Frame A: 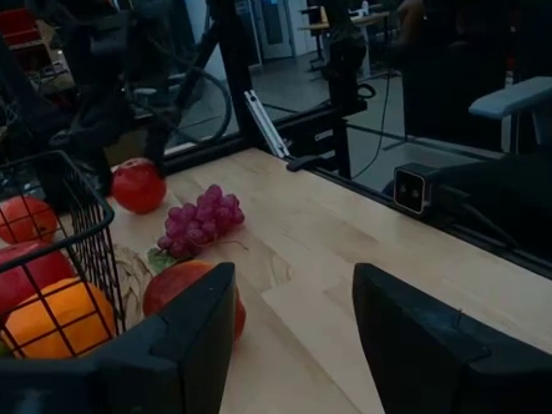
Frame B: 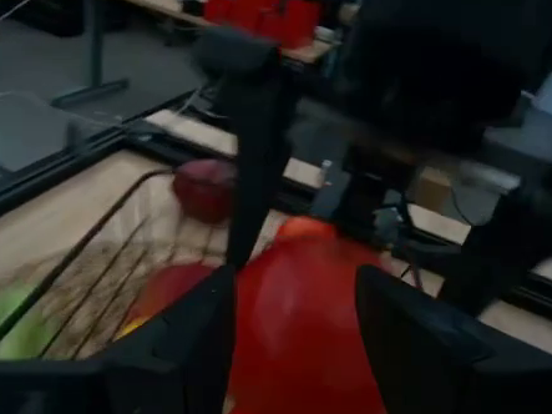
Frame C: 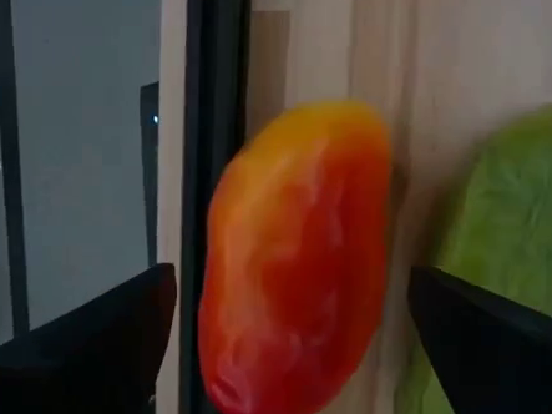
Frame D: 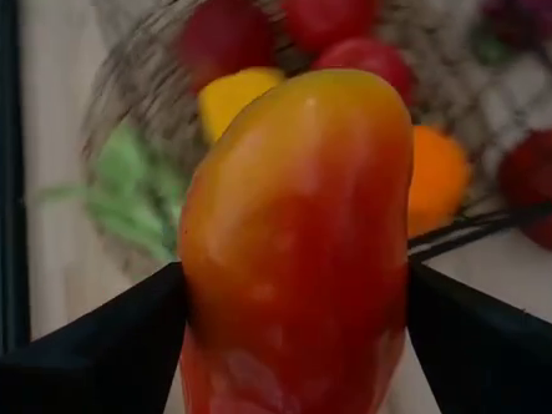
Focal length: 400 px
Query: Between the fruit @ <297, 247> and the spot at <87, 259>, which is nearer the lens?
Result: The fruit @ <297, 247>.
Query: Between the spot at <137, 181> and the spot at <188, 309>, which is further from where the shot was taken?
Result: The spot at <137, 181>.
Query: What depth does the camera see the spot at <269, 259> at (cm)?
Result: 8.7 cm.
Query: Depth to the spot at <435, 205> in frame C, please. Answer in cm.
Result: 15.1 cm.
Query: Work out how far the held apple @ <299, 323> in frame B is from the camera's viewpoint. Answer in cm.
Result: 13.8 cm.
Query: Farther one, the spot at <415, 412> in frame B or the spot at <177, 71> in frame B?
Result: The spot at <177, 71> in frame B.
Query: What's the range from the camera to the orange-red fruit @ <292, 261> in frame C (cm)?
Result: 9.0 cm.
